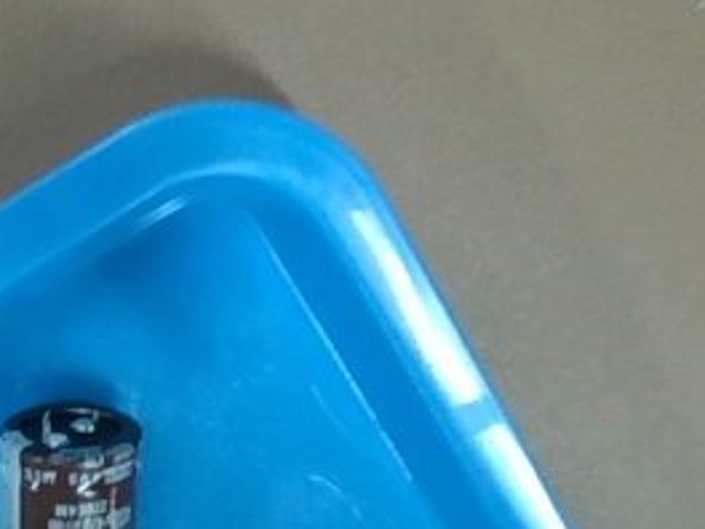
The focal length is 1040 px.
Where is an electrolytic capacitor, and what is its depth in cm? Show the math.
Position in the image: (70, 455)
Edge pixels: (4, 527), (134, 527)
Size in the image = 134 − 4 = 130 px
Actual size ≈ 2.7 cm
Distance = focal length × actual size / size in the image = 1040 × 2.7 / 130 = 21.6 cm
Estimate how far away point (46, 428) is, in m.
0.218
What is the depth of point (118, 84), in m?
0.217
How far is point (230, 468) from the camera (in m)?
0.244
